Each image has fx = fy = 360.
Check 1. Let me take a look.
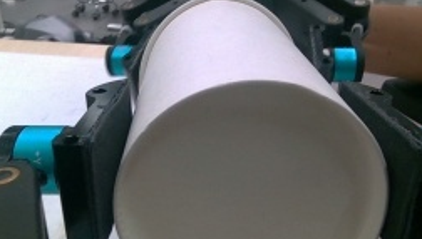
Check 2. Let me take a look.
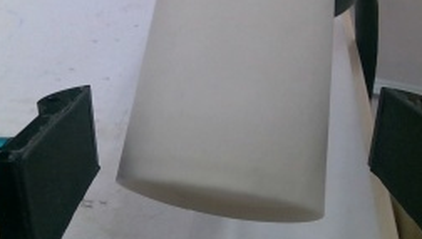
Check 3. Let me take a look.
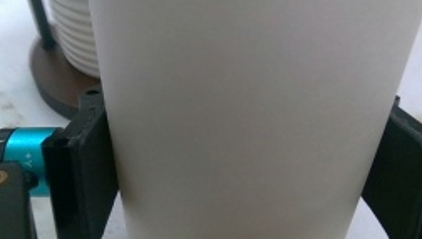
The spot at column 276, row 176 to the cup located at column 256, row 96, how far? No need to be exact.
18 millimeters

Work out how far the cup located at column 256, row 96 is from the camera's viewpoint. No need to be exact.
54 millimeters

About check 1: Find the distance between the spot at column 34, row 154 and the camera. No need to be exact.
77 millimeters

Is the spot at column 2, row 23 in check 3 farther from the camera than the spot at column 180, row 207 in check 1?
yes

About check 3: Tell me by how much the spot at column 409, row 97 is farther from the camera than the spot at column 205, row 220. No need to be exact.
116 millimeters

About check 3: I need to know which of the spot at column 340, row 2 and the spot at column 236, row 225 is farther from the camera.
the spot at column 236, row 225

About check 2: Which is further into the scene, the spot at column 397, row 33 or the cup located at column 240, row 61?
the spot at column 397, row 33

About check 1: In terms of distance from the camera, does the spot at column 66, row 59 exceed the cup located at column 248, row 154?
yes

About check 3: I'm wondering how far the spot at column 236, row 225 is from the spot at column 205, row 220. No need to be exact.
6 millimeters

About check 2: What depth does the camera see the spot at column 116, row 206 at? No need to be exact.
206 millimeters

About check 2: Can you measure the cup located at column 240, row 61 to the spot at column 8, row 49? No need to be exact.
293 millimeters

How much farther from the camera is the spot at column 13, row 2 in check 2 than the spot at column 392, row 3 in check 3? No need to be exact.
310 millimeters

